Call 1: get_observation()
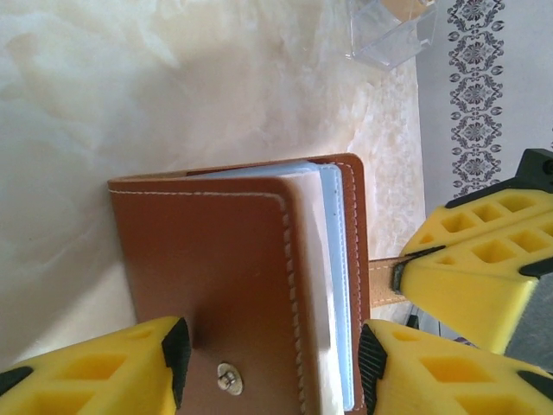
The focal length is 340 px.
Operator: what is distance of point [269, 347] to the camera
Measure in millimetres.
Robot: 75
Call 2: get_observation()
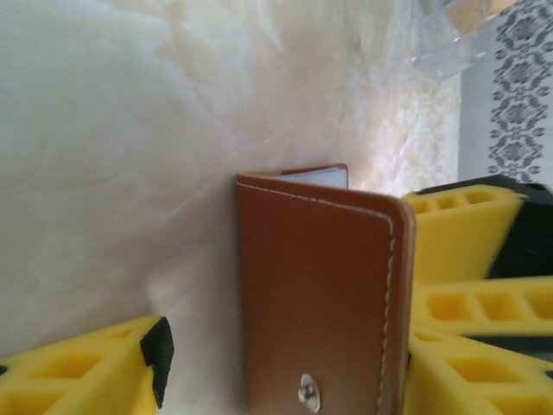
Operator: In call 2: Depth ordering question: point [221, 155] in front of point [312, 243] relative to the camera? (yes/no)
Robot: no
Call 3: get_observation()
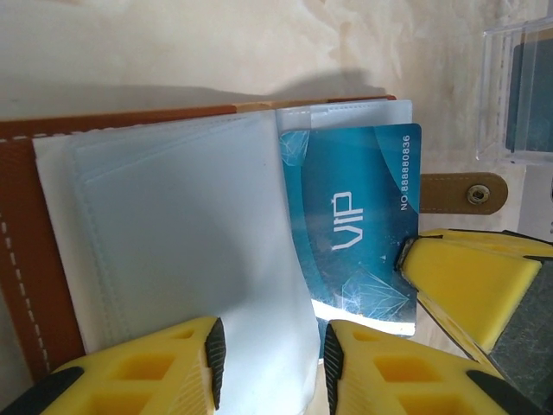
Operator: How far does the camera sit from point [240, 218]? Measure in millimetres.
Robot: 91
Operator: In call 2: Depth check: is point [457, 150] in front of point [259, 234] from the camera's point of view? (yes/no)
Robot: no
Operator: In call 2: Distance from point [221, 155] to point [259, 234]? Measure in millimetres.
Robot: 31
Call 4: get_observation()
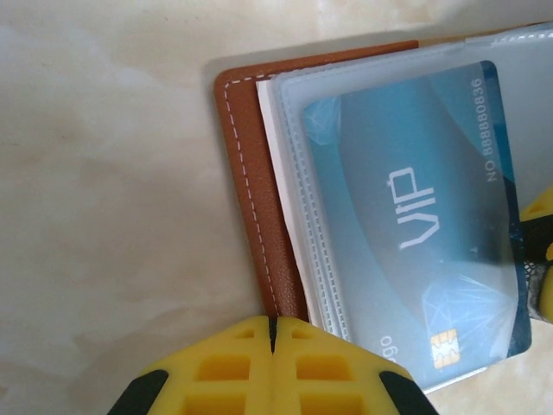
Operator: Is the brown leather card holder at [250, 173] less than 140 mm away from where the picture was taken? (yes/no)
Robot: yes
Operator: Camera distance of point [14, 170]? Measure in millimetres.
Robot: 68
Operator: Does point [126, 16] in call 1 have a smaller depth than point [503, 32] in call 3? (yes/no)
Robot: yes
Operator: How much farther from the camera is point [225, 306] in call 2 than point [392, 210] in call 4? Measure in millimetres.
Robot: 39
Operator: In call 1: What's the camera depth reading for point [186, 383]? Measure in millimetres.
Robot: 106
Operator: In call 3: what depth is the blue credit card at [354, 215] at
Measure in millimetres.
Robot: 120
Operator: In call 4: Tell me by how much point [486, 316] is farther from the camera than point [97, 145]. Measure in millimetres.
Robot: 25
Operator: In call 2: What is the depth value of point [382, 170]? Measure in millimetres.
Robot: 252
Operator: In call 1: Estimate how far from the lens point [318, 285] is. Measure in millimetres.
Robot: 69
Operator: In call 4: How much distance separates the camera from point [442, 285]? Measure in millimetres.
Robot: 93
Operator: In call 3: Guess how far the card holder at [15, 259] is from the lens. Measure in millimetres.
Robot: 62
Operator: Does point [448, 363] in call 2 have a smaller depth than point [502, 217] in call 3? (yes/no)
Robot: yes
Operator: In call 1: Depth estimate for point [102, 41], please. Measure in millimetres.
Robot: 107
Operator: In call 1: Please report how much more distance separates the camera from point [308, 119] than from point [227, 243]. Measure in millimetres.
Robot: 145
